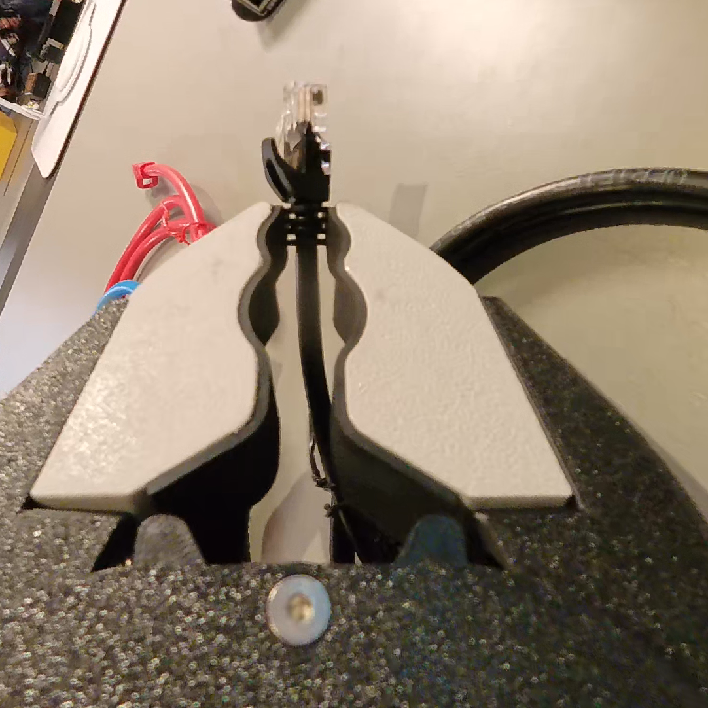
**The spot at (x=638, y=52) — depth? Give it in meters. Just the number.**
0.110

**Please tell me whether the spot at (x=456, y=10) or the spot at (x=68, y=378) is farther from the camera.**
spot at (x=456, y=10)

**Q: distance between the black plug at (x=302, y=129) and the spot at (x=172, y=296)? Give it in meters. Just the number.**
0.053

**What depth does the camera see the black plug at (x=302, y=129) at? Give it in meters. Just the number.**
0.116

**I need to know if the spot at (x=156, y=491) is closer than 0.027 meters to the camera. (yes/no)**
no

